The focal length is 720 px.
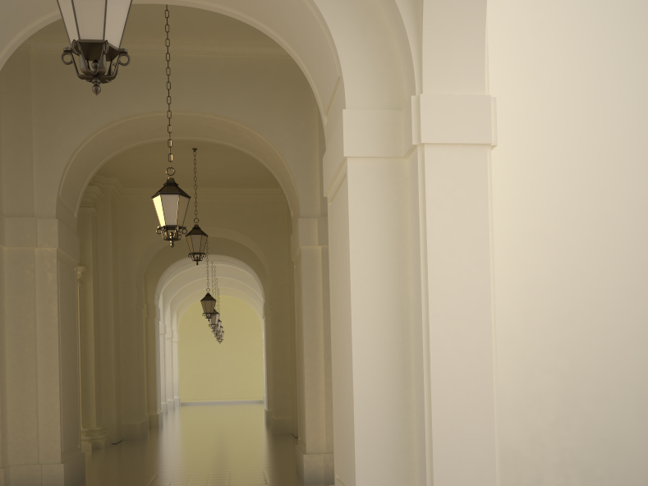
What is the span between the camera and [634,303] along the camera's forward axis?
325 inches

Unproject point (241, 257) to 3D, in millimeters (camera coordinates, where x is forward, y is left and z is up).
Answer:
(23995, 2745, -485)

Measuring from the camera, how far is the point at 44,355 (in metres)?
10.3

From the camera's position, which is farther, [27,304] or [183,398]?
[183,398]

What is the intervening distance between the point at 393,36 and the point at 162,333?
2701 cm

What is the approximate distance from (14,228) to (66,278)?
110 centimetres

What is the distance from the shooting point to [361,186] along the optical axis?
21.8ft

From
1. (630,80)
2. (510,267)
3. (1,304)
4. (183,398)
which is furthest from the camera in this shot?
(183,398)

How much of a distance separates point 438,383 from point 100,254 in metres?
13.7

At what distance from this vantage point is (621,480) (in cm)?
786

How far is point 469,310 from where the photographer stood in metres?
6.14

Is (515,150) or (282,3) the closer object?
(282,3)

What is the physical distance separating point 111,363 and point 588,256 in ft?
41.9

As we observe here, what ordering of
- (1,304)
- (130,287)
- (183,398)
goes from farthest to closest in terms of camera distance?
1. (183,398)
2. (130,287)
3. (1,304)

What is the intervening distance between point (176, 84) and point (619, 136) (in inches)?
248

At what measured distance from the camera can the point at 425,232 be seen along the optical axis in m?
6.24

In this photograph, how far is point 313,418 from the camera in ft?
34.8

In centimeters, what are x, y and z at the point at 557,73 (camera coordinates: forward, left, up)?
(861, -264, 188)

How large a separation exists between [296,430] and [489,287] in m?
12.6

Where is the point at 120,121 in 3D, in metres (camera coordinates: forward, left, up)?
(11.25, 3.07, 1.81)

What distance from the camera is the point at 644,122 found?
8.64 metres

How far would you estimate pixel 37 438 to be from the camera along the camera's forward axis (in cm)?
998
